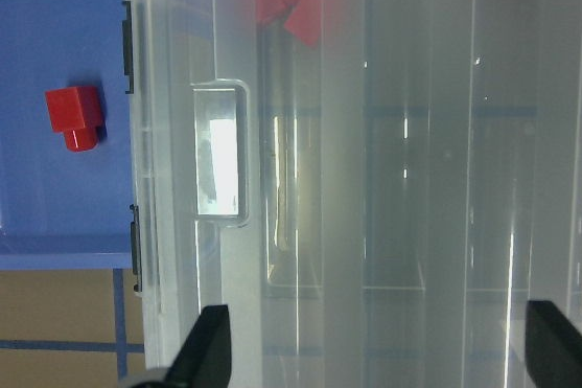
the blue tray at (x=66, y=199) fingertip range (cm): 40
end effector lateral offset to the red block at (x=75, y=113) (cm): left 24
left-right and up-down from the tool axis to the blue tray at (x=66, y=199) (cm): left 27, down 3
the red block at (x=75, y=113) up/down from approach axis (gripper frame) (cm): up 5
